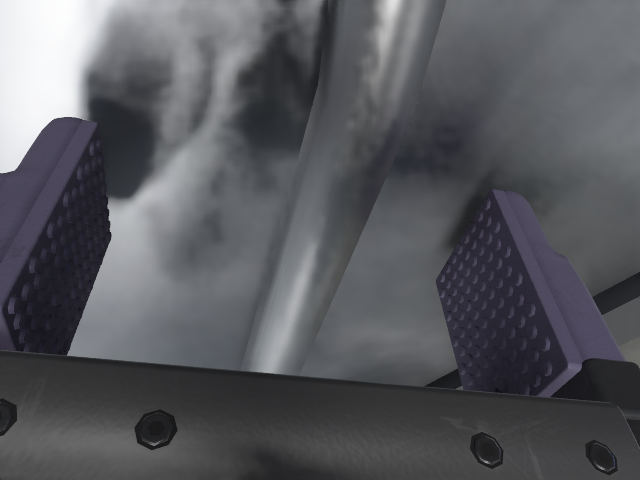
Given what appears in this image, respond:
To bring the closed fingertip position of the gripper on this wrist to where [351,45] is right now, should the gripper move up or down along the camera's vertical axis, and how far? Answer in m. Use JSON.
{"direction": "up", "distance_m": 0.028}

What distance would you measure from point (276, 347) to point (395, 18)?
0.104 metres

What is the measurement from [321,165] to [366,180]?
1.0 centimetres

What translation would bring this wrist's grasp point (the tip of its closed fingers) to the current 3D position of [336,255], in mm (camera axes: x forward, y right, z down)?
(-5, 11, 11)

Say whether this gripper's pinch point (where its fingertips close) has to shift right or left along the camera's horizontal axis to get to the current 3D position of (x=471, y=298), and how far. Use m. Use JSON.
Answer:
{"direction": "right", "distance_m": 0.046}

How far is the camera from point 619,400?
8.4cm

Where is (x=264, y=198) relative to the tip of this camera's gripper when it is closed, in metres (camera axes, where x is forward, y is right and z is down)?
(0.008, -0.009, -0.005)

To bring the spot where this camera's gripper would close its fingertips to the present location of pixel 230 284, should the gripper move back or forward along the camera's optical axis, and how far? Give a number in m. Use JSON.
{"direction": "forward", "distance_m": 0.034}

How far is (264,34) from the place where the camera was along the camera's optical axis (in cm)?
10.6

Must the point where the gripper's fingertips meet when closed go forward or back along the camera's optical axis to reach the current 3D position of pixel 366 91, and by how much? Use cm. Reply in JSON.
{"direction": "back", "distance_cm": 3.8}

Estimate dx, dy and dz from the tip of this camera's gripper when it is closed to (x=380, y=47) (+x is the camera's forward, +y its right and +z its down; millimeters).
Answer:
(-44, 17, -27)

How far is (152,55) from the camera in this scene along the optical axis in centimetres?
10.9

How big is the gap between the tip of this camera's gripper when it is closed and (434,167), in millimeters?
40

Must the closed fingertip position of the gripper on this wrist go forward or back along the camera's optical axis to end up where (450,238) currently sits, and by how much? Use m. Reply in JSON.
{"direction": "forward", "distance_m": 0.021}

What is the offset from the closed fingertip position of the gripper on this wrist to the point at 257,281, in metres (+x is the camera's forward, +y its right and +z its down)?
(0.033, -0.014, 0.021)

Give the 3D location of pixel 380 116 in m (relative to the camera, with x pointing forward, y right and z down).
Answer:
(0.097, 0.012, -0.024)

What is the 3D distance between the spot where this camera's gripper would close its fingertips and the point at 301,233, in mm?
10

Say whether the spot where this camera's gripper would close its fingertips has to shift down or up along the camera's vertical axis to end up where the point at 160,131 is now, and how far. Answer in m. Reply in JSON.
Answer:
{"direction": "up", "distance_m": 0.020}

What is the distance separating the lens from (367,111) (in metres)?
0.096
